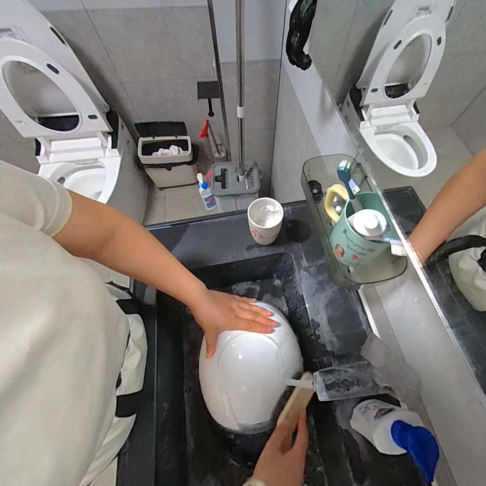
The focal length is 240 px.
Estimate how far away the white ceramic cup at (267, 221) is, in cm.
53.1
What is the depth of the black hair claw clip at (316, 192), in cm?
45.0
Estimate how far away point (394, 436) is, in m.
0.322
